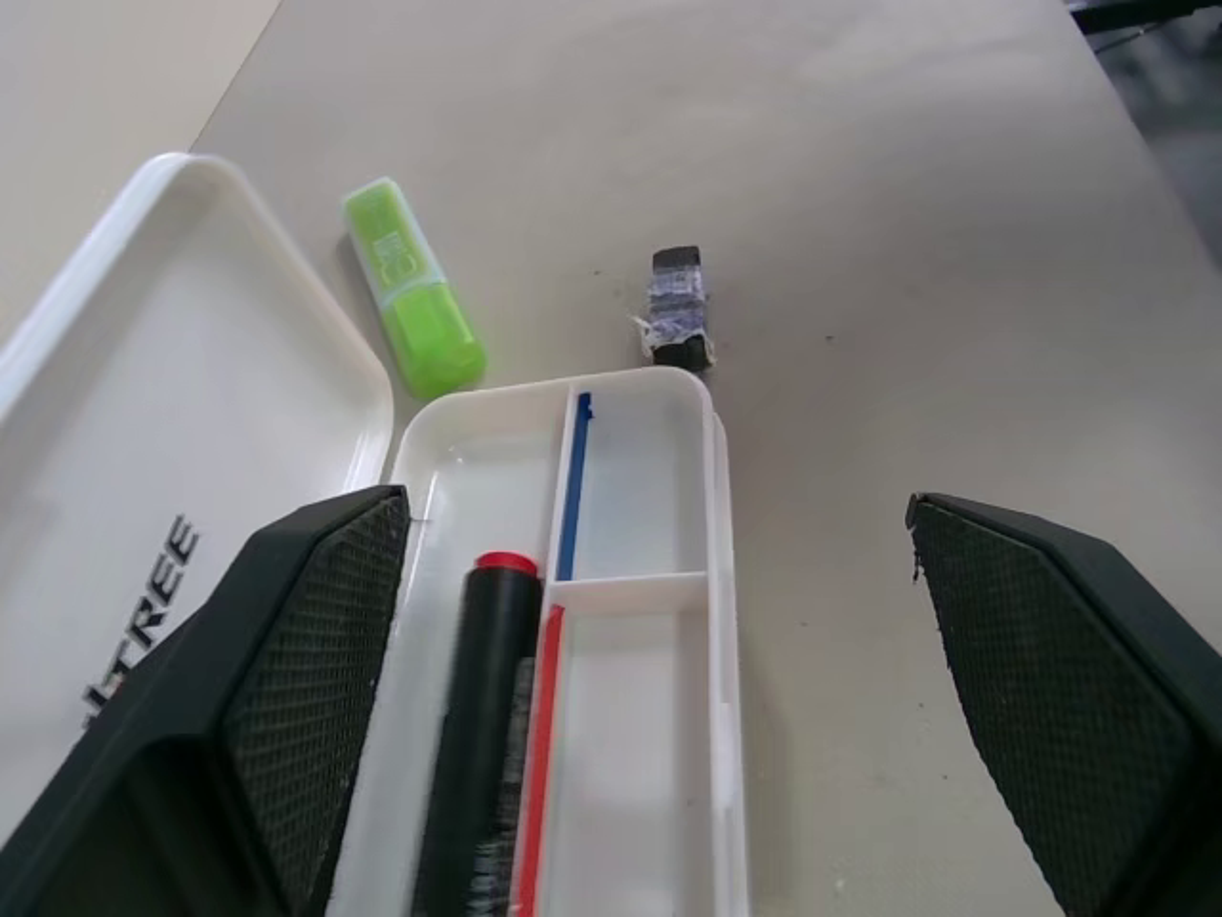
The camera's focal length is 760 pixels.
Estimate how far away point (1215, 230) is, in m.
0.249
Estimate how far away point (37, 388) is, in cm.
14.2
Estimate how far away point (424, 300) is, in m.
0.270
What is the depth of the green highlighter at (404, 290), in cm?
27.8
